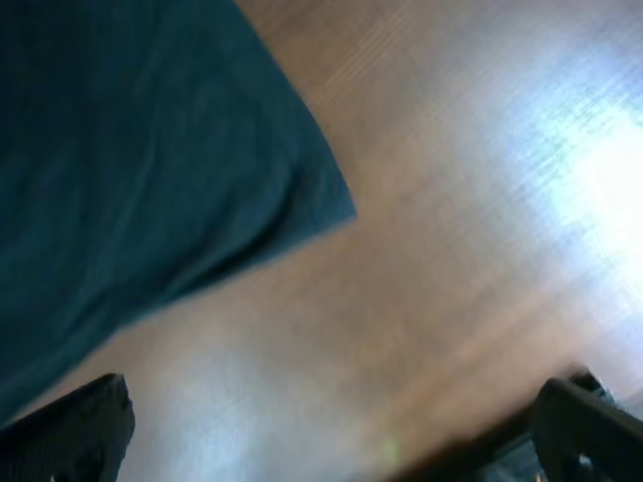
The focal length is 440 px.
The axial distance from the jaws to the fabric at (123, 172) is 17.0 cm.
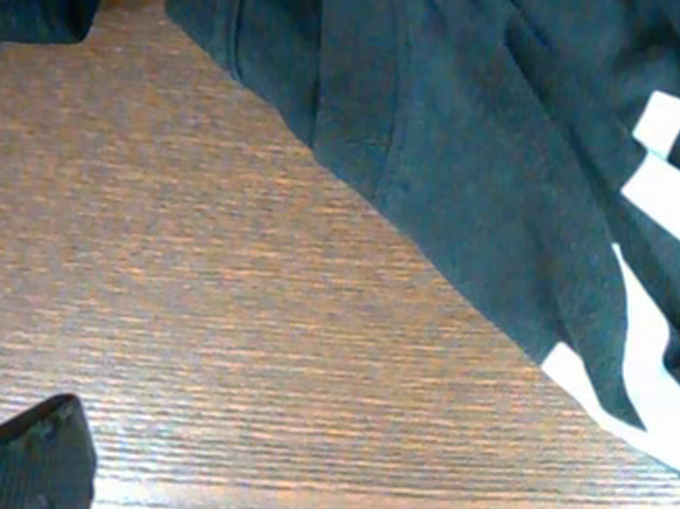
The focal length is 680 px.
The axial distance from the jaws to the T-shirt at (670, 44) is 9.4 cm.
